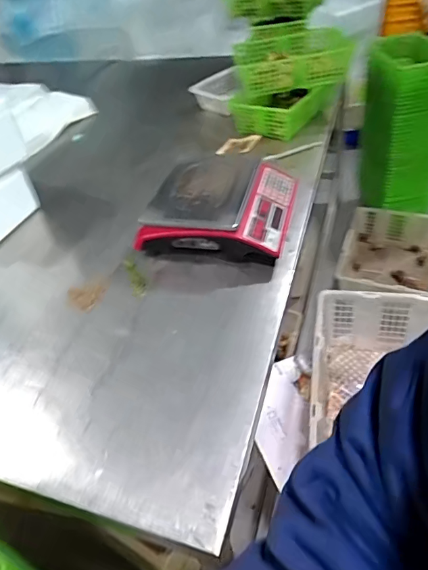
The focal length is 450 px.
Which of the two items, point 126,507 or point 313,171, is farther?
point 313,171

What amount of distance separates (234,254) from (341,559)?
2.221ft

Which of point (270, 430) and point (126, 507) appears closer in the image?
point (126, 507)

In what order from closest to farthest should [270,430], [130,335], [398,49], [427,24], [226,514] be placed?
[226,514] → [130,335] → [270,430] → [398,49] → [427,24]

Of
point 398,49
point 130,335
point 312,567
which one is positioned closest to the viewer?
point 312,567

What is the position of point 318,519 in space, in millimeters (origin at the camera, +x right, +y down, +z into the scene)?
(78, 175, 349)

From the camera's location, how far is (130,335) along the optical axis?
863 mm

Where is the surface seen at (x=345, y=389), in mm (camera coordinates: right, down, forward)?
(301, 238, 1056)

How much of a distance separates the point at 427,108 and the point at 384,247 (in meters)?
0.56

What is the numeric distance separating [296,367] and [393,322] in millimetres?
248

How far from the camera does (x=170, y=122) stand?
185.7 cm

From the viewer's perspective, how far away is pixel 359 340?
44.00 inches

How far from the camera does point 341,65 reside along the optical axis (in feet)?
4.02

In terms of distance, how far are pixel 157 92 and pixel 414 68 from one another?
0.93 meters

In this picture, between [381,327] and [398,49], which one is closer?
[381,327]

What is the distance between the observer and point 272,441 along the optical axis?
0.98m

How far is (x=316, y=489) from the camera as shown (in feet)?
1.19

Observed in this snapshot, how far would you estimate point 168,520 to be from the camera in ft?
2.10

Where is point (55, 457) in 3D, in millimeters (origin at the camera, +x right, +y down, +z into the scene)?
(-246, 267, 709)

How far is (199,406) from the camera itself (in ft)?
2.51

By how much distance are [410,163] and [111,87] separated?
124.3 cm

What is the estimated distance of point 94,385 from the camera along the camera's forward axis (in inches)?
31.17

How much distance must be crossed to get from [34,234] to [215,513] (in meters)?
0.81
